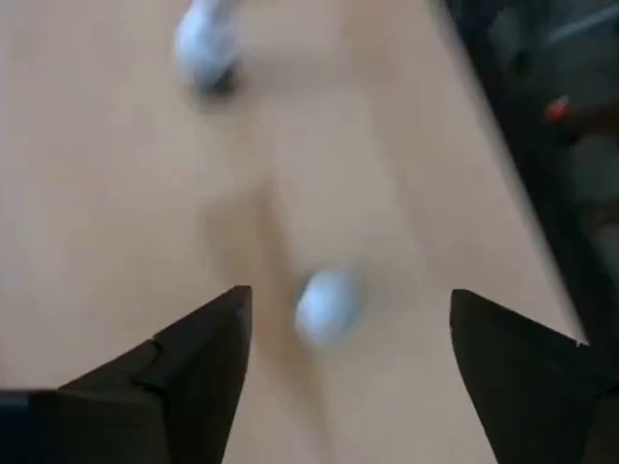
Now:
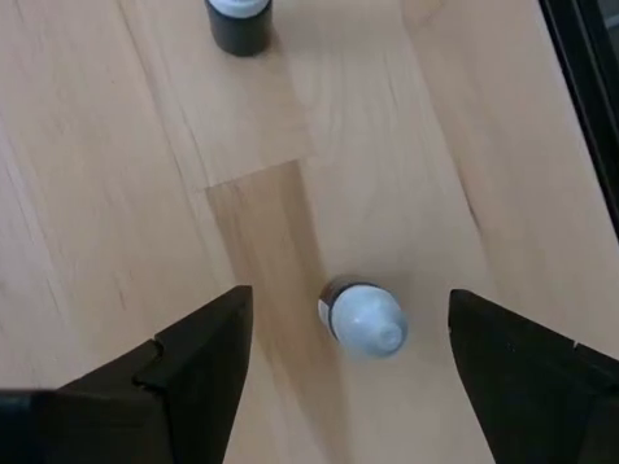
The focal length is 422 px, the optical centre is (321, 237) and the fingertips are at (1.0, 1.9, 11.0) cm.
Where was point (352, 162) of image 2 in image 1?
[311, 182]
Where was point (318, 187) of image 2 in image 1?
[285, 204]
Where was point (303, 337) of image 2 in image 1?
[280, 334]
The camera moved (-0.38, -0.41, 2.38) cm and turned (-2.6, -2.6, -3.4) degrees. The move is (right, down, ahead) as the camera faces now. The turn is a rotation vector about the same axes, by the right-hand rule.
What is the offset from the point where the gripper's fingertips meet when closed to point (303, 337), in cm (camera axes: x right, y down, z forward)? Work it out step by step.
Match in image 1: (280, 334)
Lens distortion: small
With the camera's turn undone = (280, 334) rotated by (2.6, 2.6, 3.4) degrees = (295, 312)
Shift in y = 312 - 337 = -25 px
Pixels from centre = 312 - 237 = 75 px
Depth = (focal length * move down - pixels from centre * move ahead) / shift = (422 * (-0.41) - 75 * 2.38) / (-25) = (-173.02 - 178.5) / (-25) = -351.52 / (-25) = 14.1 cm
Right of the camera = (x - centre x) * depth / focal length = (303 - 321) * 14.1 / 422 = -0.6 cm
Down from the camera = (y - centre y) * depth / focal length = (337 - 237) * 14.1 / 422 = 3.3 cm
Offset = (right, down, depth) - fingertips = (-0.6, 3.3, 14.1) - (1.0, 1.9, 11.0) = (-1.6, 1.4, 3.1) cm
Between the fingers? no
